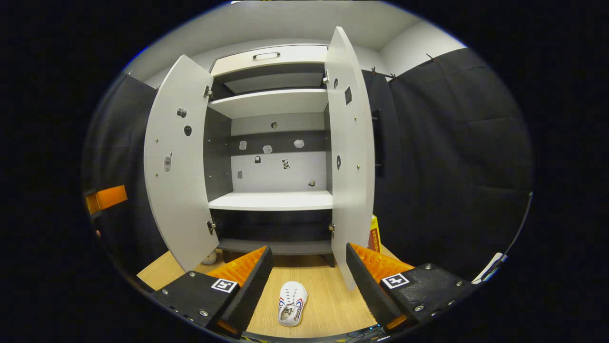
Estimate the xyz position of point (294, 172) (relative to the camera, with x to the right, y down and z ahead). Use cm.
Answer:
(-5.5, -1.8, 75.0)

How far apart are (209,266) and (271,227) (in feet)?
1.291

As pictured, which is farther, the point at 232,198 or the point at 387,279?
the point at 232,198

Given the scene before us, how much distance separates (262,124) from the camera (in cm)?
71.2

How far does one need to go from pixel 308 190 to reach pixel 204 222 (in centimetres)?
49.9

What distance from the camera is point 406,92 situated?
69.7cm

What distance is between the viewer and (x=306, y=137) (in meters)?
0.731

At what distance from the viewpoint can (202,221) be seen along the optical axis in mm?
435

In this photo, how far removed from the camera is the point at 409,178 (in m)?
0.754

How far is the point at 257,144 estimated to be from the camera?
72.6cm

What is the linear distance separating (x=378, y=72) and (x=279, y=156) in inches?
39.88

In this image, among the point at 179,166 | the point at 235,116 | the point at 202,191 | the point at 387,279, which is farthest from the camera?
the point at 235,116

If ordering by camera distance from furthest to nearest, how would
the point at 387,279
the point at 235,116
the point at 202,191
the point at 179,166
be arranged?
1. the point at 235,116
2. the point at 202,191
3. the point at 179,166
4. the point at 387,279

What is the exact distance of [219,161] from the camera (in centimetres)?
60.8

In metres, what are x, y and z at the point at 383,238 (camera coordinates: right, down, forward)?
(0.506, 0.467, 0.811)

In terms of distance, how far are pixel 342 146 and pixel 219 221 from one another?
586mm

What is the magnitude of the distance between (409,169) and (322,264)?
29.77 inches

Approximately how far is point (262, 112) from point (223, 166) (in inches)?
13.66

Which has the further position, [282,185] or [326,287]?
[282,185]

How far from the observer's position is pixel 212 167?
1.816 feet

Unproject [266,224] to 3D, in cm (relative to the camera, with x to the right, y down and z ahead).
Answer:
(-20.4, 29.2, 74.6)

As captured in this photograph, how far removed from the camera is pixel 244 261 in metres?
0.108
